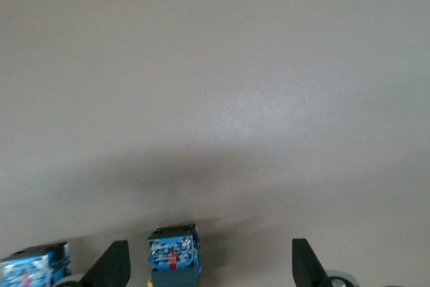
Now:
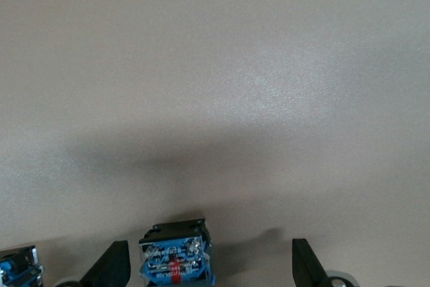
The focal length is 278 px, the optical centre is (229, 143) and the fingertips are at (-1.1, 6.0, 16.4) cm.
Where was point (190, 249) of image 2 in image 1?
[183, 244]
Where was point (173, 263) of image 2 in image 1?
[171, 254]
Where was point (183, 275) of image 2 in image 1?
[178, 264]
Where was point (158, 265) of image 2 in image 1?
[160, 256]
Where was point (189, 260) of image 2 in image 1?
[182, 253]
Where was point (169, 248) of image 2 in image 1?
[169, 244]
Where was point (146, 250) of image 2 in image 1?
[152, 245]
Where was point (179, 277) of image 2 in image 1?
[175, 265]
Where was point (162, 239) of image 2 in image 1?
[163, 237]
